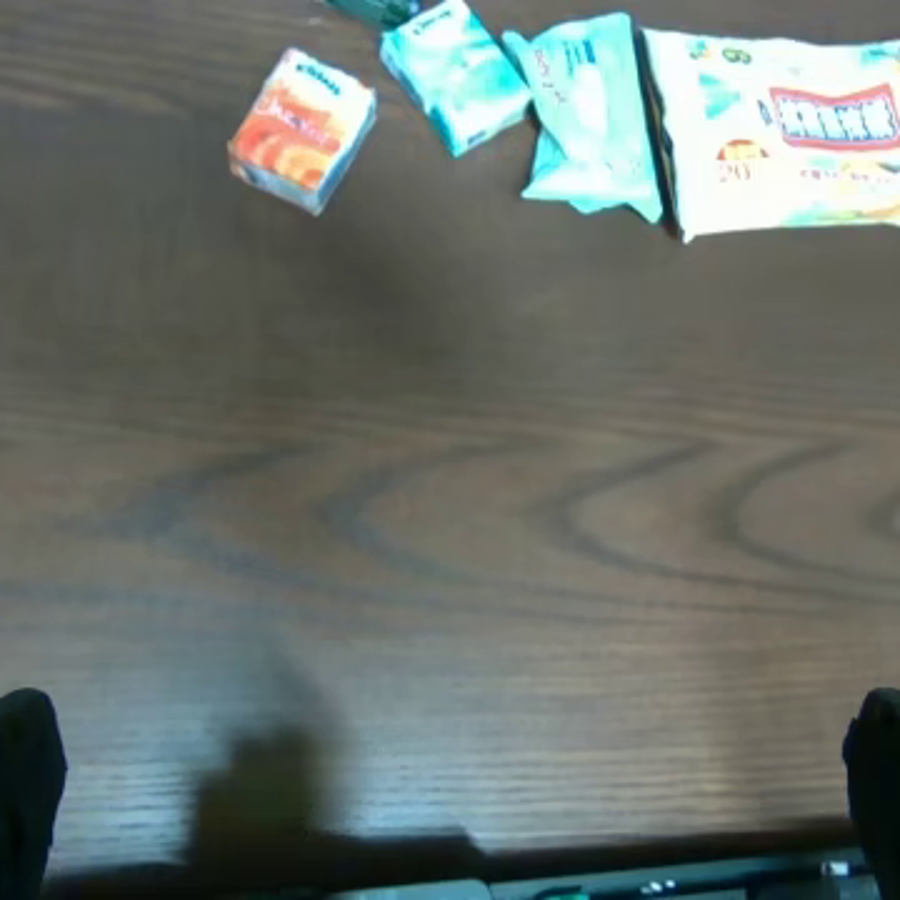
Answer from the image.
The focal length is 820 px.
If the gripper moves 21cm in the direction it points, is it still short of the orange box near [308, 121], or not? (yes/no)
Yes.

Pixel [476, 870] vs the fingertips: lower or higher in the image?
Lower.

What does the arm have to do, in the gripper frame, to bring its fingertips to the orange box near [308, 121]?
Left by 71mm; up by 41mm; forward by 377mm.

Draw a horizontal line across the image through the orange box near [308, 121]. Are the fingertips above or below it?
Below.

